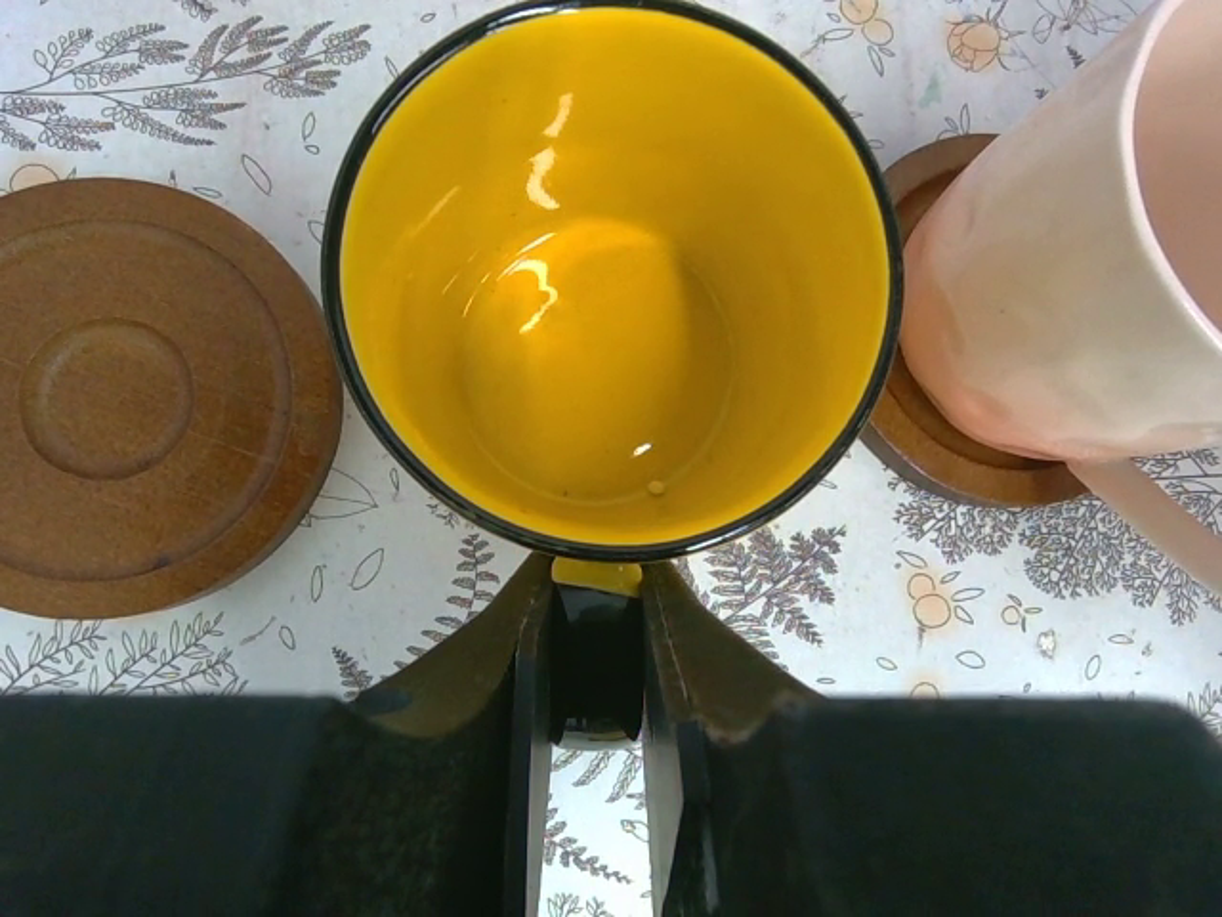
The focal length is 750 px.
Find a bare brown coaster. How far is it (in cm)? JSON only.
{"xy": [172, 409], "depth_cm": 18.3}
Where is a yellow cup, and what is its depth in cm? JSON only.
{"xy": [613, 243], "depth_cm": 17.6}
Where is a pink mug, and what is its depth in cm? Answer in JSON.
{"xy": [1062, 333], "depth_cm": 14.4}
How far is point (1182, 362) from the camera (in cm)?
12.7
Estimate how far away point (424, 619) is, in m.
0.193
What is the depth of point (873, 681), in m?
0.206
